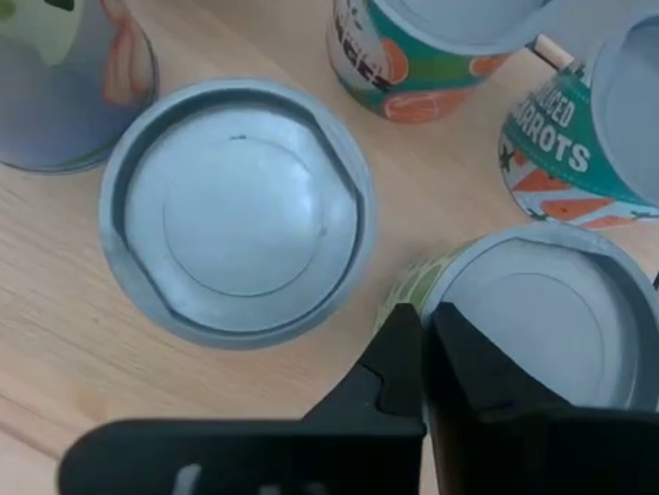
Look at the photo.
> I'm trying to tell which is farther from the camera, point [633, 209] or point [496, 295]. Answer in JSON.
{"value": "point [633, 209]"}
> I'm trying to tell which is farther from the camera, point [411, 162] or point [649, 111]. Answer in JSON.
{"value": "point [411, 162]"}
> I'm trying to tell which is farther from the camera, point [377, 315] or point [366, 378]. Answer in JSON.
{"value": "point [377, 315]"}
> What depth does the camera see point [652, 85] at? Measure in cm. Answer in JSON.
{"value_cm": 14.1}
